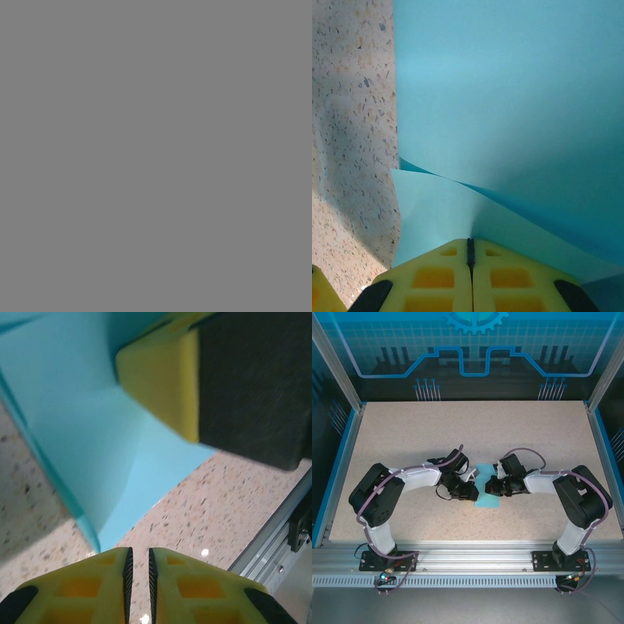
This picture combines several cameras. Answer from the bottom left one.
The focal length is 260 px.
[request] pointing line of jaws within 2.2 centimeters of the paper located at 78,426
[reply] No
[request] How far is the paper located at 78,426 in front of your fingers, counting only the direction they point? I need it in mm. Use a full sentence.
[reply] Along the gripper's pointing direction, the paper located at 78,426 lies ahead of the fingertips by 24 millimeters.
